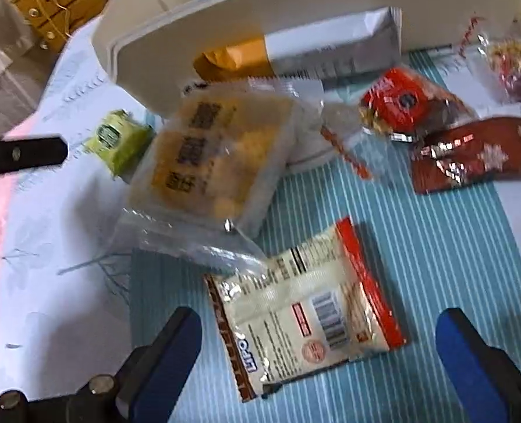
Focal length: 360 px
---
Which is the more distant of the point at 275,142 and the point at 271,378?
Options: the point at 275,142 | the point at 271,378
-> the point at 275,142
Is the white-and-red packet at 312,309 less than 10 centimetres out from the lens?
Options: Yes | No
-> No
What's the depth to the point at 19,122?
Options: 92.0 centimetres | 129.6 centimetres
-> 129.6 centimetres
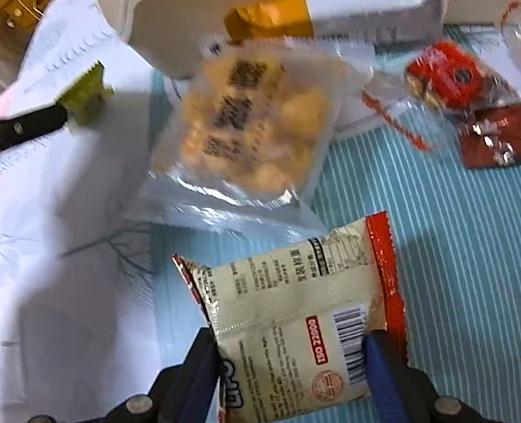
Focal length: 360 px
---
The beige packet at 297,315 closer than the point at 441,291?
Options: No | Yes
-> Yes
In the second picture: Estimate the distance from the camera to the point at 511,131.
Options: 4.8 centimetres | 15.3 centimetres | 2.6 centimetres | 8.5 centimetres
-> 15.3 centimetres
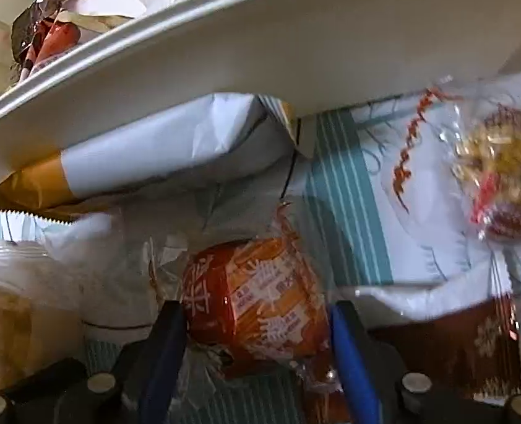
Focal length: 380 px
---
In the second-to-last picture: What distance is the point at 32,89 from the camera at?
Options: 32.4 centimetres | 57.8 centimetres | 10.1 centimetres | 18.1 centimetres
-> 32.4 centimetres
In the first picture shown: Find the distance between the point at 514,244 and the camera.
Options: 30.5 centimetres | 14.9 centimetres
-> 14.9 centimetres
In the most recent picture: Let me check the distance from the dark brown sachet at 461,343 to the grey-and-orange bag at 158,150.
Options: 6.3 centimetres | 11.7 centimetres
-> 11.7 centimetres
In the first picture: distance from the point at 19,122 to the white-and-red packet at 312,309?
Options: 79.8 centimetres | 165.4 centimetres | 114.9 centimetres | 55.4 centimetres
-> 165.4 centimetres
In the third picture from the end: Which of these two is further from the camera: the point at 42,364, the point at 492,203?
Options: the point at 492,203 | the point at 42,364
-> the point at 42,364
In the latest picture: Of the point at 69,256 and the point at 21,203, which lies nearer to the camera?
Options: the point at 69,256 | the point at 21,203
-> the point at 21,203
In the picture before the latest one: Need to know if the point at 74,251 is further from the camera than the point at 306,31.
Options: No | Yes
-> Yes
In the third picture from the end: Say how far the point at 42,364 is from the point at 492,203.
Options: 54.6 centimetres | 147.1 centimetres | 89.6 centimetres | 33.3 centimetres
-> 33.3 centimetres
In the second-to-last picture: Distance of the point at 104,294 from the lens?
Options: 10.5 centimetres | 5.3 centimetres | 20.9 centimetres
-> 20.9 centimetres
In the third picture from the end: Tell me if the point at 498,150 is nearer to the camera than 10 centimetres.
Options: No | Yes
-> No
